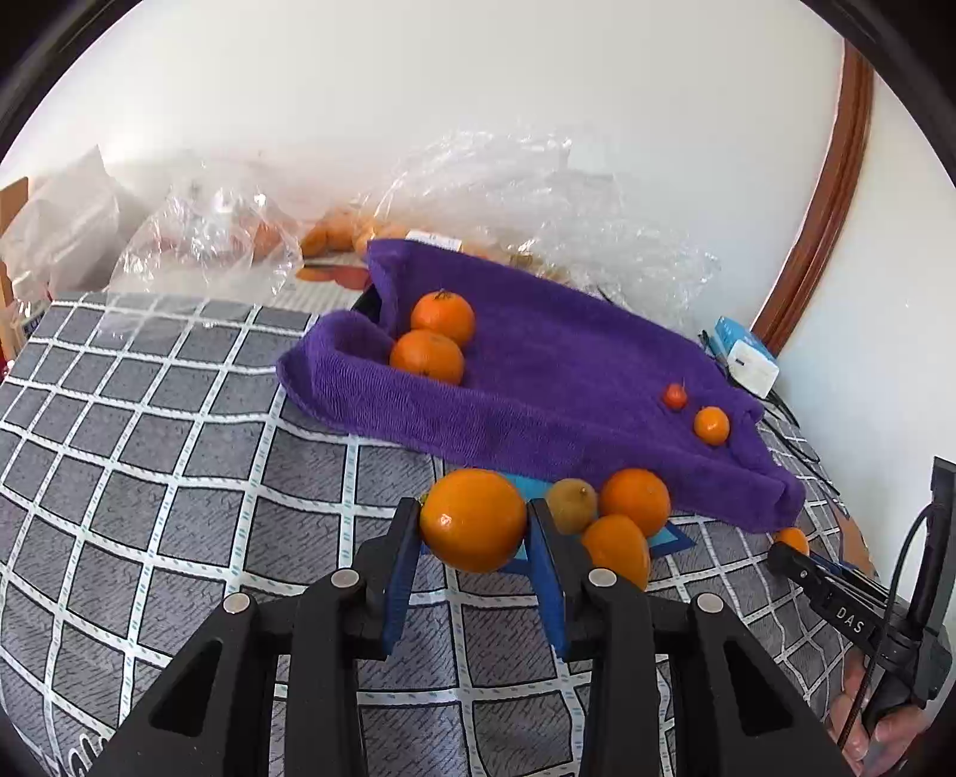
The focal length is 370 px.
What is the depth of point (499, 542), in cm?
9.9
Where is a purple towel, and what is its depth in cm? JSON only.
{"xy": [566, 376], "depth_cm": 26.6}
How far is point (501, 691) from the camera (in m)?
0.103
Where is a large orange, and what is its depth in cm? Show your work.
Pixel: (472, 519)
Endpoints: (427, 496), (520, 542)
Span in the image = √((520 - 427)² + (542 - 496)²) = 104 px
Real span ≈ 3.0 cm
Depth = focal length × real span / span in the image = 370 × 3.0 / 104 = 10.7 cm
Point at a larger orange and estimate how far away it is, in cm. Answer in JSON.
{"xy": [615, 543], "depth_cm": 14.1}
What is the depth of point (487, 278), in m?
0.315
